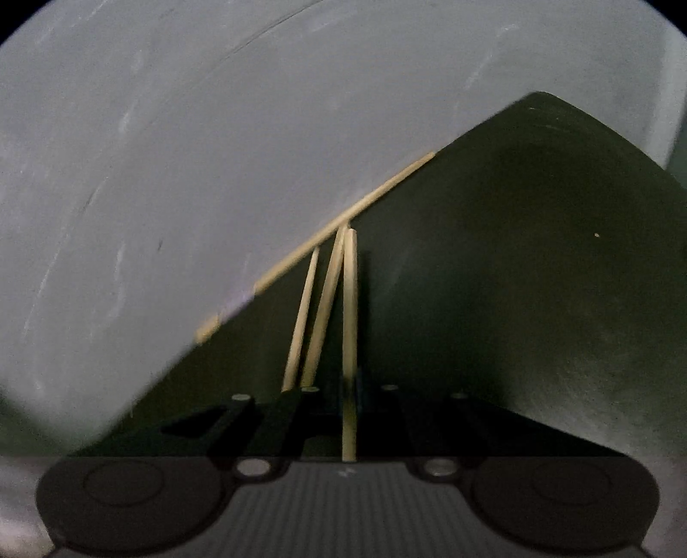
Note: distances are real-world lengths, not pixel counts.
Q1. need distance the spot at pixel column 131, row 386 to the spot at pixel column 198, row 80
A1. 26.6cm.

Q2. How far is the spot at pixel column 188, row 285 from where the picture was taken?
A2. 20.2cm.

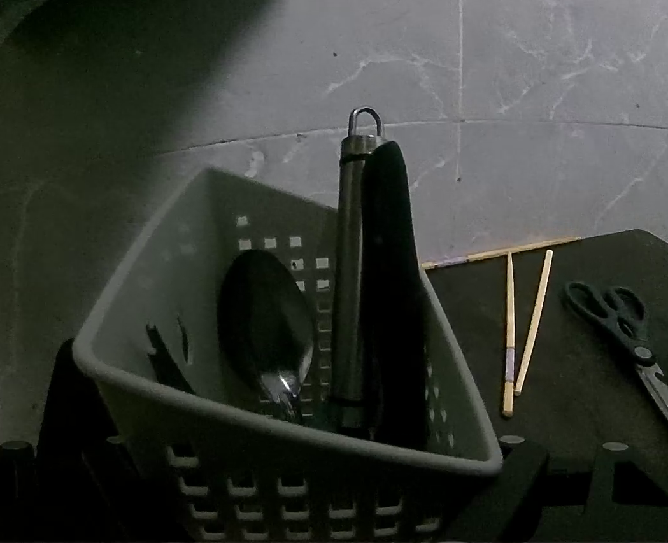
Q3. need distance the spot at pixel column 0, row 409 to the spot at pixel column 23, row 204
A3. 19.9cm.

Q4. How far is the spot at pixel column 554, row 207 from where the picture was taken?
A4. 46.5cm.

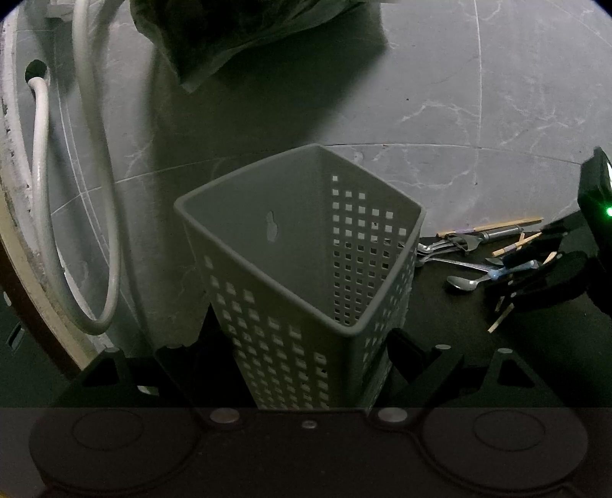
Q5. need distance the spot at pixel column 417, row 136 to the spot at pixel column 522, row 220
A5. 29.2cm.

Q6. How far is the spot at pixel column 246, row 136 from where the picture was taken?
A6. 33.7cm.

